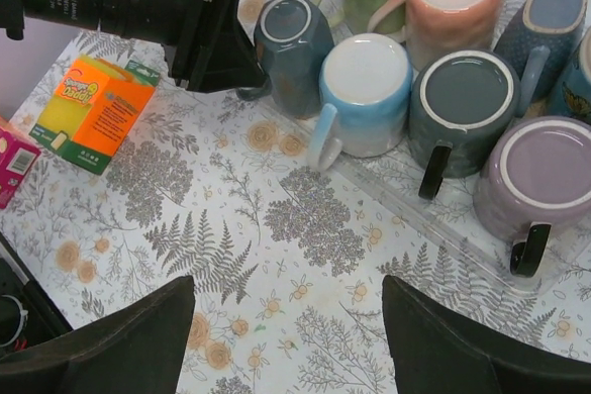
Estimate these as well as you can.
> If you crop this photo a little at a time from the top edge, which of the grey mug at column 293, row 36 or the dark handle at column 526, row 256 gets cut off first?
the grey mug
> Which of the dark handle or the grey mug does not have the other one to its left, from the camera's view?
the grey mug
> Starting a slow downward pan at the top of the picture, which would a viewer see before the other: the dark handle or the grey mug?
the grey mug
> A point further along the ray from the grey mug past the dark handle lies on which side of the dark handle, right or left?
right
